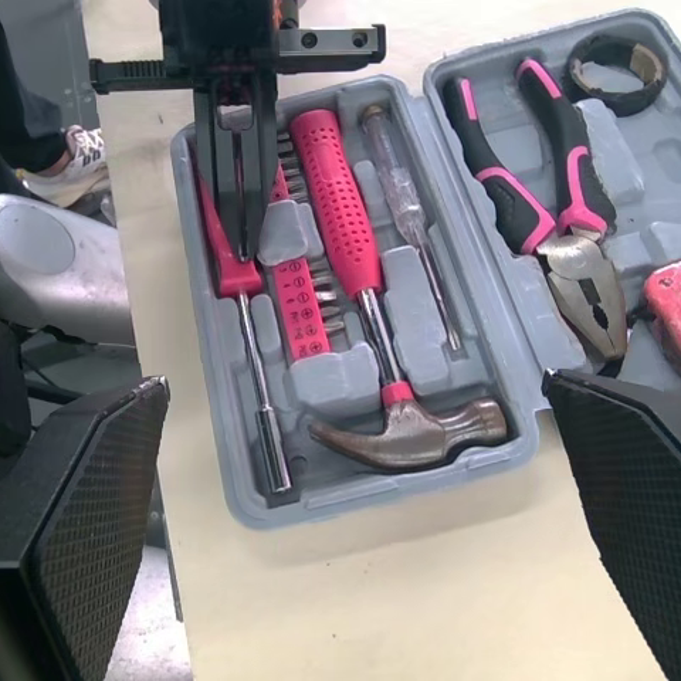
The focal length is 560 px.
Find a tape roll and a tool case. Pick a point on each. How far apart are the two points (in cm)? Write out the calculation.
Tape roll: at (607, 50), depth ~ 27.6 cm
Tool case: at (674, 163), depth ~ 25.4 cm
Offset across the image ~ 6.7 cm
Depth offset = 27.6 - 25.4 = 2.2 cm
Distance = sqrt(offset across the image**2 + depth offset**2) = sqrt(6.7**2 + 2.2**2) = 7.1 cm
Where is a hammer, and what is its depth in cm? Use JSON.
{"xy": [416, 440], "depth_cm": 21.3}
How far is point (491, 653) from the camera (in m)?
0.20
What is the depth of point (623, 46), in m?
0.27
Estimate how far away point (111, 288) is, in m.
0.41
